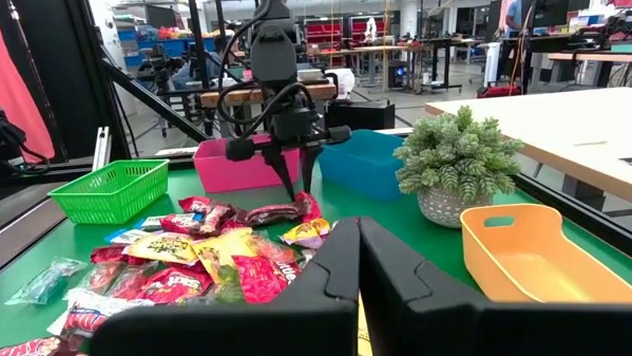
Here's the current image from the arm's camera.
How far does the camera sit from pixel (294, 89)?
approx. 0.46 metres
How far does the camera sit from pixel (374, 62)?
approx. 4.24 metres
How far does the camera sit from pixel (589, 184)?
approx. 0.58 metres
